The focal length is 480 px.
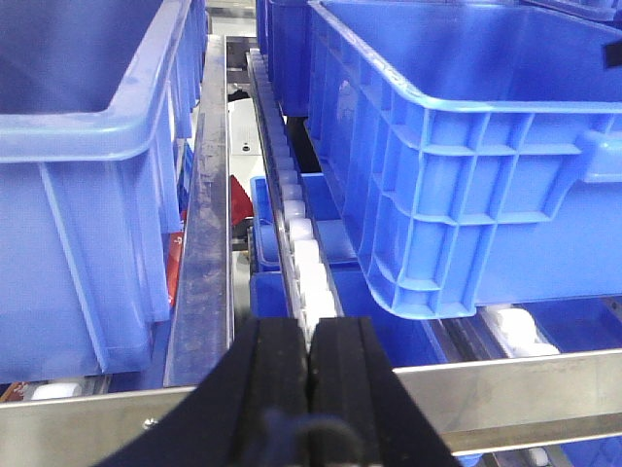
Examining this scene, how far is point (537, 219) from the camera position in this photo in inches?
12.08

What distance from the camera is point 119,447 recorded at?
0.870 feet

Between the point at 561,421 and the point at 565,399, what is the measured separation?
0.03 m

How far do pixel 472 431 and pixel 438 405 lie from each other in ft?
0.14

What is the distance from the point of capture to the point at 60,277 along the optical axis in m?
0.24

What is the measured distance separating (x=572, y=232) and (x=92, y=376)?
321 mm

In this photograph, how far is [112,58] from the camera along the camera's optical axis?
23.49 inches

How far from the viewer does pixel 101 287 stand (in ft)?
0.82

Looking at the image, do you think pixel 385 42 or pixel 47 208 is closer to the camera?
pixel 47 208

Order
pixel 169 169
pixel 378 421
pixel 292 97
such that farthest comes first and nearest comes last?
pixel 292 97, pixel 169 169, pixel 378 421

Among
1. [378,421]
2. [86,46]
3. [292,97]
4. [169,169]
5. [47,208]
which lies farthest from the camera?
[292,97]

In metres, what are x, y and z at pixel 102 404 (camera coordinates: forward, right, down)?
(0.256, -0.104, 0.102)

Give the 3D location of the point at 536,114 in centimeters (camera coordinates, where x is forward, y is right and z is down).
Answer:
(27.1, 13.3, -5.4)

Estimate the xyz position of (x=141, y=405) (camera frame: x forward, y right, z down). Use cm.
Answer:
(25.9, -8.4, 10.4)

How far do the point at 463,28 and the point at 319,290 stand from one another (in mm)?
452

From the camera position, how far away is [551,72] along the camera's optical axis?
60.1 cm

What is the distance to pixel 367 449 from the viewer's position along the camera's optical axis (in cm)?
7.0

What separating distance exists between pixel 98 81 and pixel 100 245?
0.44m

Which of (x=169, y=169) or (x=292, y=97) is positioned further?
(x=292, y=97)

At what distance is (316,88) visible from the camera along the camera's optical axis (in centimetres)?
58.3

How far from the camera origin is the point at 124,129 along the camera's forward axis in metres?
0.20

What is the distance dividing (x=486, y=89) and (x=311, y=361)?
68.2 centimetres

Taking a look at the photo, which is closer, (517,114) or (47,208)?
(47,208)
